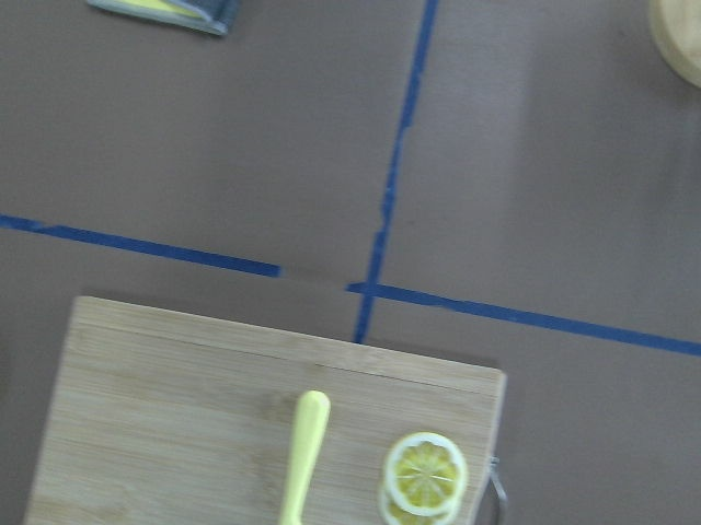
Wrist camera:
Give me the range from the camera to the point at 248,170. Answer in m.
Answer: 0.403
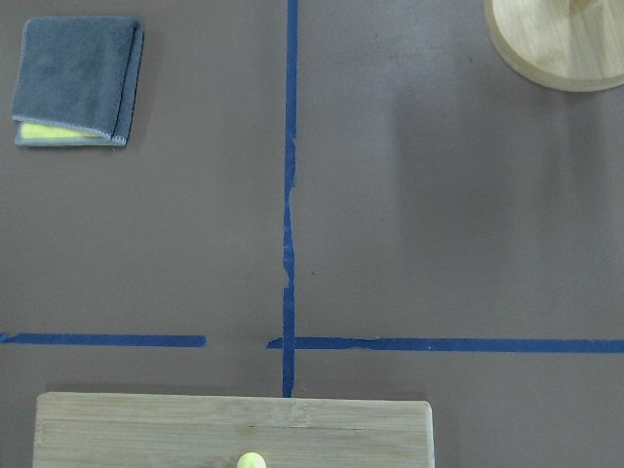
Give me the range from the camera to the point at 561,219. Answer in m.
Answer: 0.353
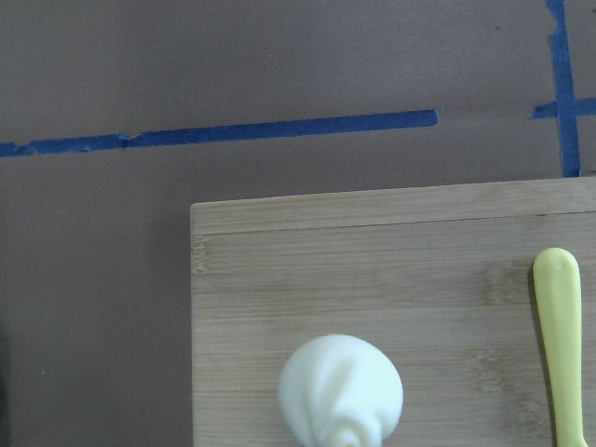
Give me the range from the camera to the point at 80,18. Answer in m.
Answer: 0.295
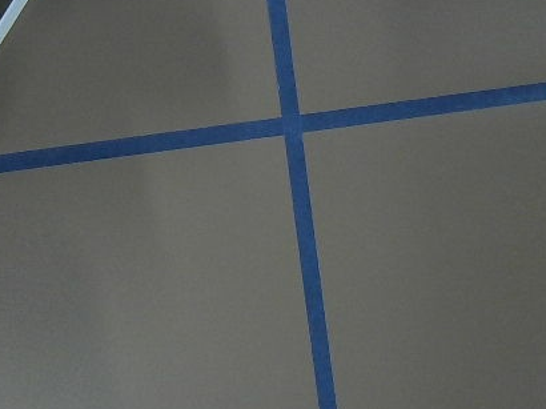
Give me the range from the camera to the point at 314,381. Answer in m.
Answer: 0.356
